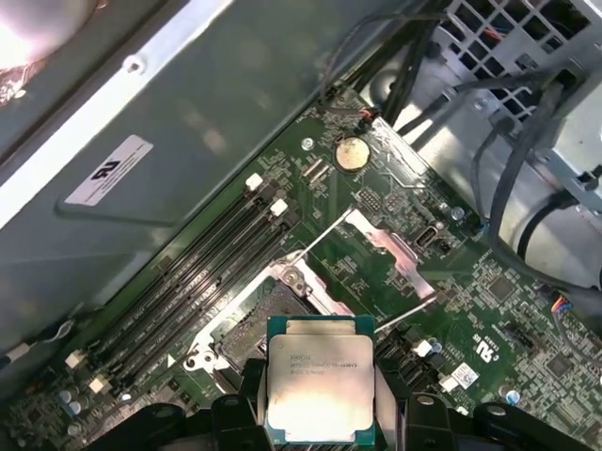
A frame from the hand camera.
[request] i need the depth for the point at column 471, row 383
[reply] approximately 22.6 cm
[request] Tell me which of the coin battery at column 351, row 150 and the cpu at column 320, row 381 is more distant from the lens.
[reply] the coin battery
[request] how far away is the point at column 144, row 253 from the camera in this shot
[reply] approximately 21.6 cm
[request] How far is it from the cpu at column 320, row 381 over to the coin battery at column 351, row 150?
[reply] approximately 13.2 cm
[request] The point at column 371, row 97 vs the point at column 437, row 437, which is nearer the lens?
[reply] the point at column 437, row 437
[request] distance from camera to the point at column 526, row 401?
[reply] approximately 22.5 cm
